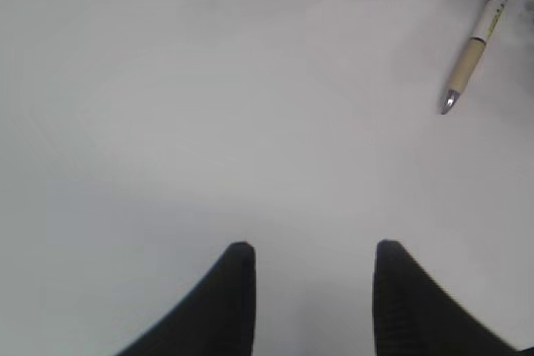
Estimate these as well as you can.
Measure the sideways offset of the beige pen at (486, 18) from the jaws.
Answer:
right: 118 millimetres
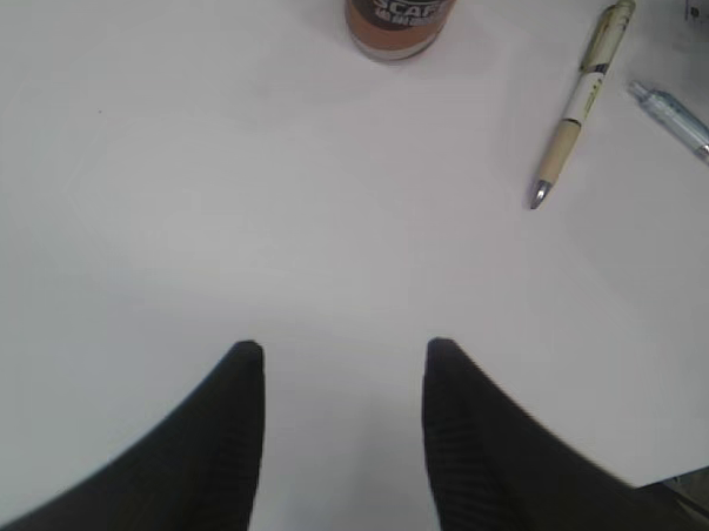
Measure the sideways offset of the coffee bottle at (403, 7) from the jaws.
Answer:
right: 30 millimetres
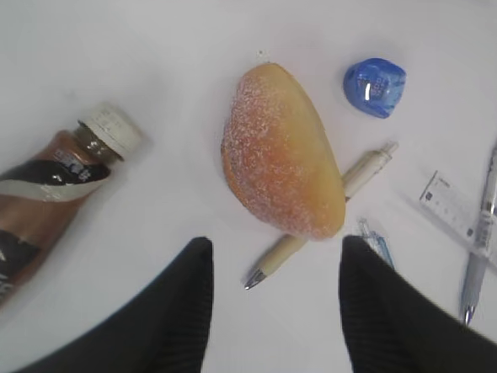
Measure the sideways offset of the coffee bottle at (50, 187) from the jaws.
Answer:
left: 112 millimetres
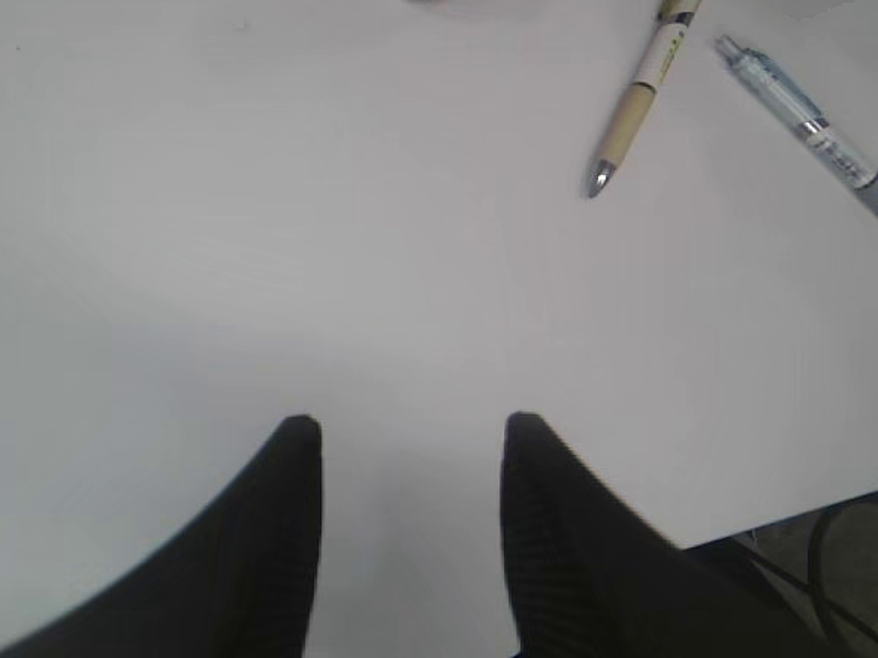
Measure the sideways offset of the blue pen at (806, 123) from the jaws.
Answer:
right: 184 millimetres
